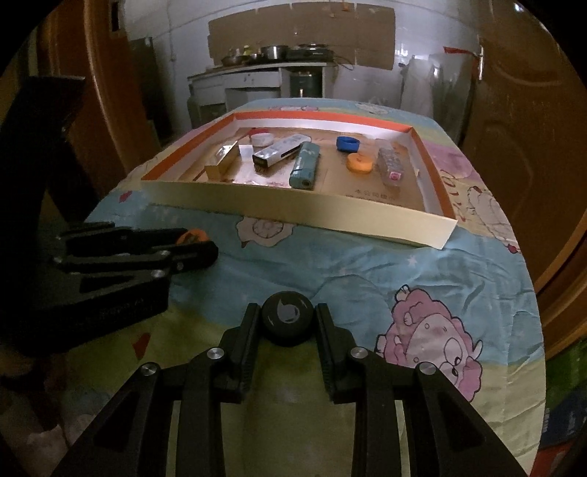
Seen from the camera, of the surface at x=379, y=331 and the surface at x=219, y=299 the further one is the surface at x=219, y=299.
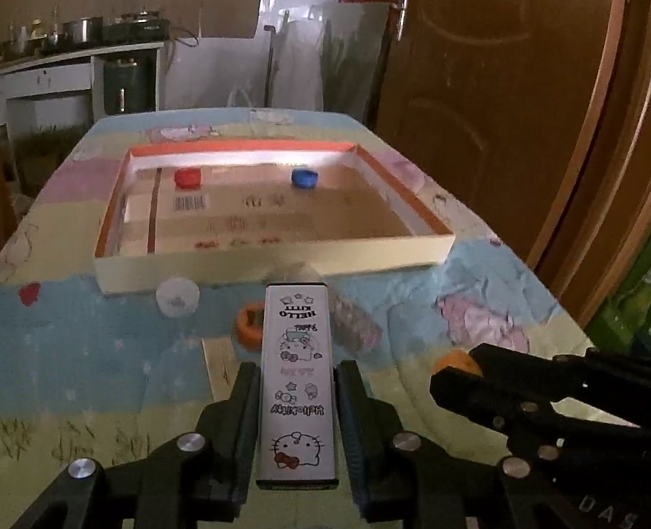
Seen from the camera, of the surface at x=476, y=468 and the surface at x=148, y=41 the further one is the surface at x=148, y=41.
